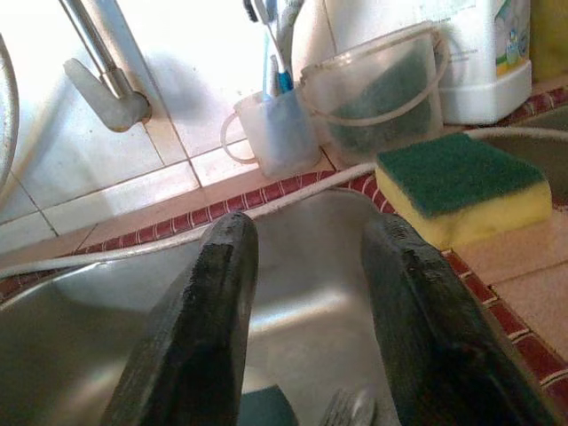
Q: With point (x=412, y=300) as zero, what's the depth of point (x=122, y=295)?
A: Approx. 301 mm.
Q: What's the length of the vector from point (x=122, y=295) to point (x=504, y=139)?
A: Approx. 386 mm.
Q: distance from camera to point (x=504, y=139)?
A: Approx. 300 mm.
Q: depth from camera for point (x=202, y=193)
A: Approx. 400 mm.
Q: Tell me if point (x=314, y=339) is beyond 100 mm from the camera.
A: Yes.
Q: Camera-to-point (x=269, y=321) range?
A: Approx. 383 mm.
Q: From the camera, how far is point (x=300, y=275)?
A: Approx. 368 mm.
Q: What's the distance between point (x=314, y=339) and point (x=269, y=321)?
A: Approx. 54 mm.
